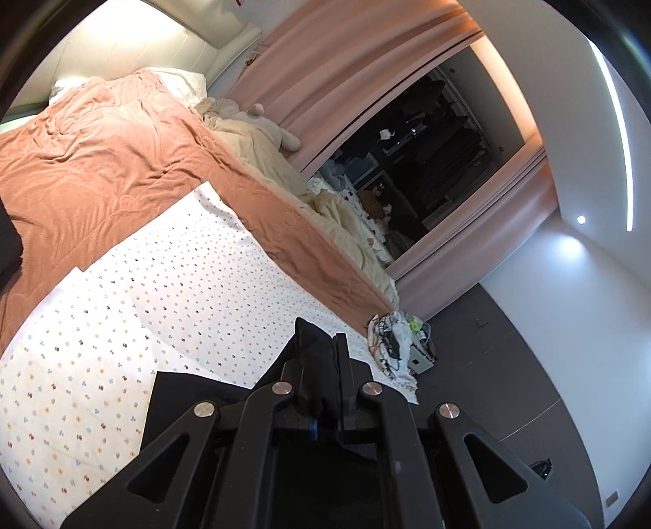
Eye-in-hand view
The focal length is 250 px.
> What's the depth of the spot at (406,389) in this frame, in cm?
around 96.2 centimeters
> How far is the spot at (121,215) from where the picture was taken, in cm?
around 39.3 centimeters
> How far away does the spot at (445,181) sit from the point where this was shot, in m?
around 1.721 meters
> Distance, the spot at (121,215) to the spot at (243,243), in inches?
around 14.9 inches
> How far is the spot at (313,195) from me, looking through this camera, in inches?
around 51.5 inches
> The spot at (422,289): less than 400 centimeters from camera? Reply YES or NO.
YES
